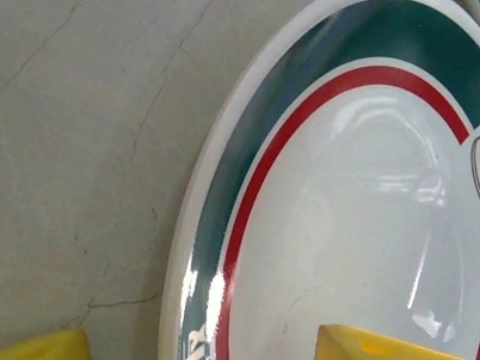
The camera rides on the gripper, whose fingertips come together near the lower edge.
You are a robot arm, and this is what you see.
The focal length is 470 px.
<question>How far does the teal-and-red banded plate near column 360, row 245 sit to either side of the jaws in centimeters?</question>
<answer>Right: 4.7 cm</answer>
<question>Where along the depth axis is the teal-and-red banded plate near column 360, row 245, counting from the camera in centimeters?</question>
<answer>13.8 cm</answer>
